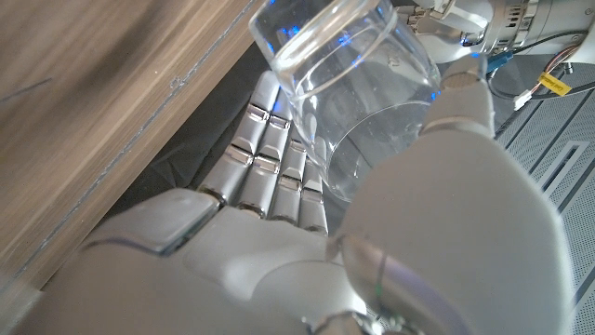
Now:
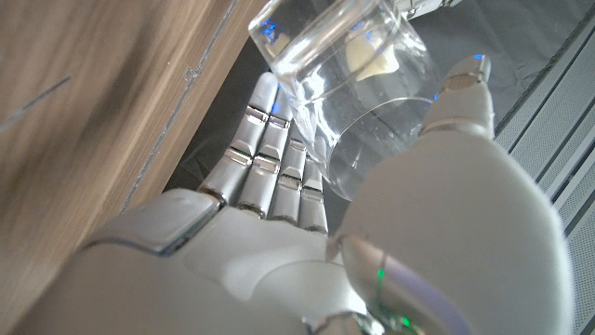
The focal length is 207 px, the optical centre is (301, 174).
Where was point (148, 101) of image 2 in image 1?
[128, 104]
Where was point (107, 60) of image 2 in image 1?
[93, 66]
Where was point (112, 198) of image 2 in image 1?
[68, 193]
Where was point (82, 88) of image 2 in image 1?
[61, 89]
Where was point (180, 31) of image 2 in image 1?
[173, 46]
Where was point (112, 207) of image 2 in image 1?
[65, 201]
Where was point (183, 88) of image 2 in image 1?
[167, 94]
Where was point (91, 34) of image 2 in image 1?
[83, 45]
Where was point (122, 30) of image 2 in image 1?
[114, 43]
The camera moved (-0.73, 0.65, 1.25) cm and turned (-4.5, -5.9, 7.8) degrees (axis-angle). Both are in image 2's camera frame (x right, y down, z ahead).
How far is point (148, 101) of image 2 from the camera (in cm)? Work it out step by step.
In image 1: (128, 104)
Lens distortion: small
Without the rotation = (128, 104) rotated by (4.5, 5.9, -7.8) degrees = (150, 113)
Parallax in y = 113 - 101 = 12 px
Pixels from centre = 113 - 174 = -61 px
Depth = (focal length * move down - pixels from centre * move ahead) / parallax = (207 * 0.65 - (-61) * 1.25) / 12 = (134.55 - (-76.25)) / 12 = 210.8 / 12 = 17.6 cm
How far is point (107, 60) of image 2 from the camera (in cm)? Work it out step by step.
In image 1: (93, 66)
Lens distortion: small, but non-square pixels can throw off triangulation
Estimated depth: about 10.8 cm
